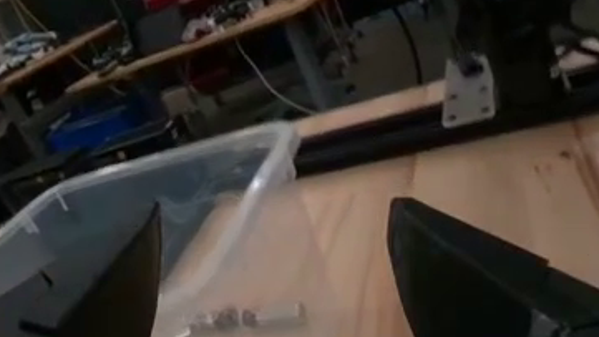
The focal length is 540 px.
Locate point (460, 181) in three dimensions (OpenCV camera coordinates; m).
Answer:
(0.143, 0.011, 0.513)

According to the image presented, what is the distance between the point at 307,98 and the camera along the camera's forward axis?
116.62 inches

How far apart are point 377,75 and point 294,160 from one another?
8.391ft

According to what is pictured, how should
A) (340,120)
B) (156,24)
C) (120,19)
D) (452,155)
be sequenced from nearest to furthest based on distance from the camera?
(452,155) < (340,120) < (156,24) < (120,19)

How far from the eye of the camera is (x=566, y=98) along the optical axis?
53.1cm

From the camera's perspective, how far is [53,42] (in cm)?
350.2

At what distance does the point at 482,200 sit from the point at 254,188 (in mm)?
250

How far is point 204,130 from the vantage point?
322.9 cm

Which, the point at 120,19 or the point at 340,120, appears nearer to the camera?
the point at 340,120

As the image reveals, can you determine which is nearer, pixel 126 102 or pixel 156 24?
pixel 156 24

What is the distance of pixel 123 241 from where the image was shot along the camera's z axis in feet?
0.270

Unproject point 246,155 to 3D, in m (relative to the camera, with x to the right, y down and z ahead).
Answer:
(-0.039, -0.010, 0.380)

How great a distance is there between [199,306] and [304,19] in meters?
2.658

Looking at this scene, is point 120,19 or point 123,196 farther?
point 120,19

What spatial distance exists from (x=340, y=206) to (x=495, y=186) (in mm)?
143

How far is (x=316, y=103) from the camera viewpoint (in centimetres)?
289.6

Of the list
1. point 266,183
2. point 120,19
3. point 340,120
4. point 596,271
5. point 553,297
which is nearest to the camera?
point 553,297

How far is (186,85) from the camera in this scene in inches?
133.35

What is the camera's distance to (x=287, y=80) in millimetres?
2975

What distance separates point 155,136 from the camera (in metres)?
2.350

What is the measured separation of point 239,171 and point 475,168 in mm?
243

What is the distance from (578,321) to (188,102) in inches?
138.55

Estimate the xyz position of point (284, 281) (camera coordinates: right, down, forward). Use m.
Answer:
(-0.012, 0.075, 0.368)
